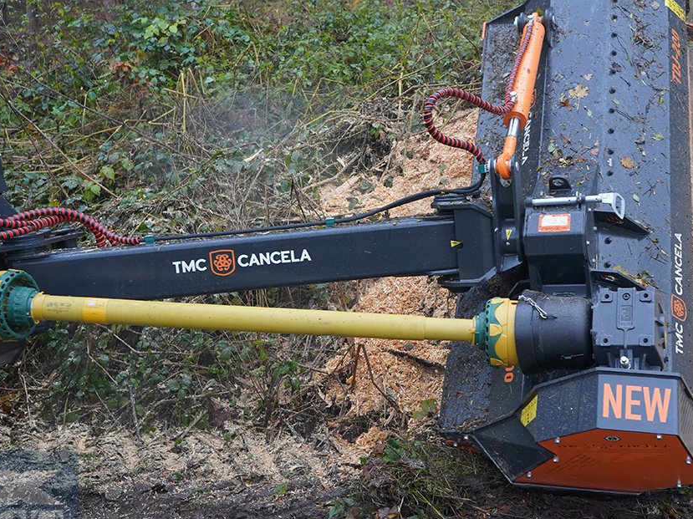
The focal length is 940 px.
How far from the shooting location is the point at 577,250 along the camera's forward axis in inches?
142

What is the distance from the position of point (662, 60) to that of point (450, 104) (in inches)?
95.8

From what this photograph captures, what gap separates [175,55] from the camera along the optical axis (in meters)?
8.49

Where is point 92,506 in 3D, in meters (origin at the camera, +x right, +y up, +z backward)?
(-1.25, -1.21, -4.70)

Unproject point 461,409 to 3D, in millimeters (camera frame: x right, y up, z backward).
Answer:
(511, -666, -4188)

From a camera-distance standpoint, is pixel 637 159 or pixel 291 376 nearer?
pixel 637 159

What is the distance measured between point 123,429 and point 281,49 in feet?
14.0

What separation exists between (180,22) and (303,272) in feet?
17.0

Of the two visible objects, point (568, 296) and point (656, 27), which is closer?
point (568, 296)

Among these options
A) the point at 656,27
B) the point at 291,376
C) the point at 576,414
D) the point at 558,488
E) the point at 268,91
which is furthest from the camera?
the point at 268,91

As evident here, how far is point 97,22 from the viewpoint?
893cm

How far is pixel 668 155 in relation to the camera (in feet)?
13.5

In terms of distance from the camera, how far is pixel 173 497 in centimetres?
471

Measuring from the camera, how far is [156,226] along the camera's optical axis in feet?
20.9

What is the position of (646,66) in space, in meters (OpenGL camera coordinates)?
(1.43, 0.92, -4.39)

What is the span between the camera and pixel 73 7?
981cm

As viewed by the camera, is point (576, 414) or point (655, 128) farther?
point (655, 128)

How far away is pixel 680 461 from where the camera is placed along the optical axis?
321 cm

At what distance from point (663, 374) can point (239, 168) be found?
3.97m

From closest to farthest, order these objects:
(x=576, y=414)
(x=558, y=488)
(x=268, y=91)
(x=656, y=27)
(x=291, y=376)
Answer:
(x=576, y=414) → (x=558, y=488) → (x=656, y=27) → (x=291, y=376) → (x=268, y=91)

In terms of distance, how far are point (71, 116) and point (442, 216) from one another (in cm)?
490

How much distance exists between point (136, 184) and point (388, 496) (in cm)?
359

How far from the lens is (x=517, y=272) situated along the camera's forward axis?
4045 millimetres
